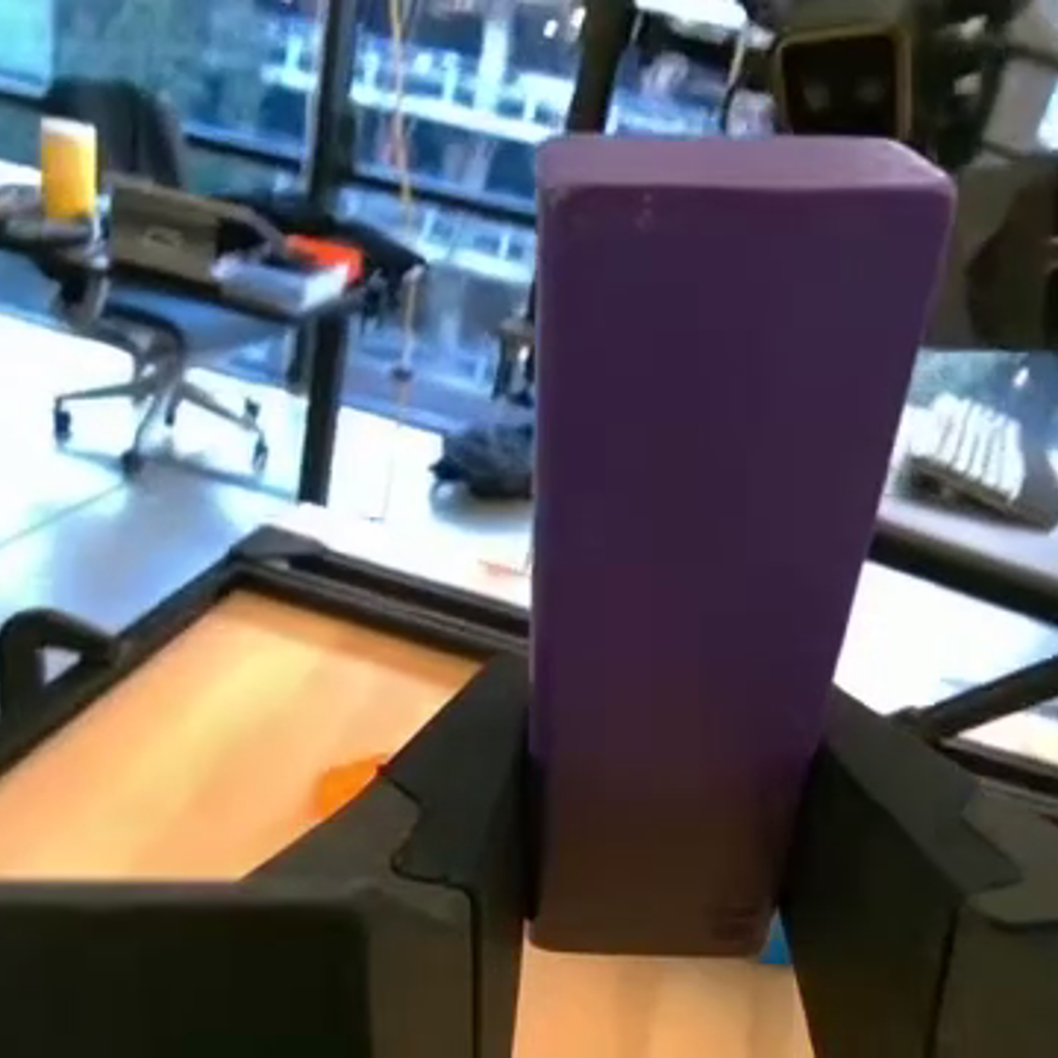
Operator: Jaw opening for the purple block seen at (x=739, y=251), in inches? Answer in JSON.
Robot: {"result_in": 1.0}
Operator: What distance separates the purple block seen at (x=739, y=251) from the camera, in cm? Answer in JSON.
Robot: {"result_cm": 6.3}
